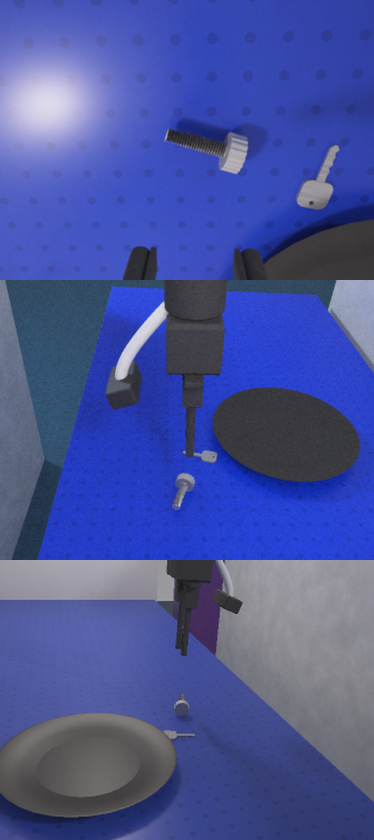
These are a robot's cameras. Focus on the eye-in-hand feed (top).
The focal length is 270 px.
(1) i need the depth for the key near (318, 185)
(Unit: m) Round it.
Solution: About 0.22 metres from the camera.
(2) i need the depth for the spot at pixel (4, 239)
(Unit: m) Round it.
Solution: About 0.25 metres from the camera.
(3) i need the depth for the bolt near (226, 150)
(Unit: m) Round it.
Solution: About 0.19 metres from the camera.
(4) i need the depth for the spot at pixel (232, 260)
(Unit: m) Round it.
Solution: About 0.25 metres from the camera.
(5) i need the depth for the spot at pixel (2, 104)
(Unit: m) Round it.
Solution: About 0.20 metres from the camera.
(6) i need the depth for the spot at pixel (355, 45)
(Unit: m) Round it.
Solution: About 0.18 metres from the camera.
